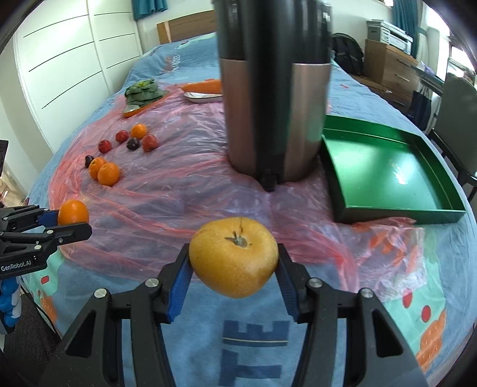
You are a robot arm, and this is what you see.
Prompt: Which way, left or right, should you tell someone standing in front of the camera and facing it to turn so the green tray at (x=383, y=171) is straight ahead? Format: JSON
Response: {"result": "left"}

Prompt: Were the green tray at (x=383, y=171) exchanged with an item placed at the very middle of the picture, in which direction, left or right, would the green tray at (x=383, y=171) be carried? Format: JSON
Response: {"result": "left"}

